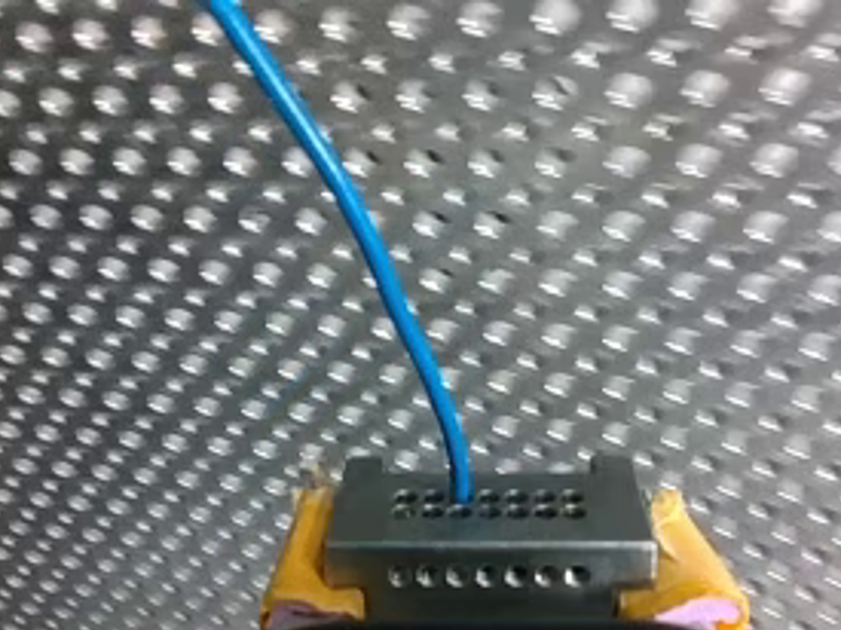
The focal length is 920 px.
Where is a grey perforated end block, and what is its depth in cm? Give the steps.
Position in the image: (533, 552)
Opposite edges: (328, 540), (652, 536)
Size in pixels = √((652 - 328)² + (540 - 536)²) = 324 px
Actual size ≈ 4.0 cm
Distance = focal length × actual size / size in pixels = 920 × 4.0 / 324 = 11.4 cm
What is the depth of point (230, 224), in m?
0.30
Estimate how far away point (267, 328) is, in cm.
32.8
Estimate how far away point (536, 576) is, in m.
0.12
